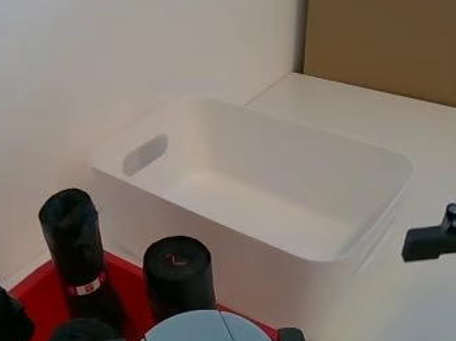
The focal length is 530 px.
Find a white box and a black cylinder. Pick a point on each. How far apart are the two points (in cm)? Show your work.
White box: pixel (289, 201), depth ≈ 65.1 cm
Black cylinder: pixel (177, 262), depth ≈ 36.2 cm
Gap across the image ≈ 13.8 cm
Depth gap = 65.1 − 36.2 = 28.9 cm
Total distance = √(gap across the image² + depth gap²) = √(13.8² + 28.9²) = 32.0 cm
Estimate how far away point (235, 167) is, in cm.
68.3
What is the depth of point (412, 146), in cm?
77.2
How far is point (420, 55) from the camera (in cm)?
86.2
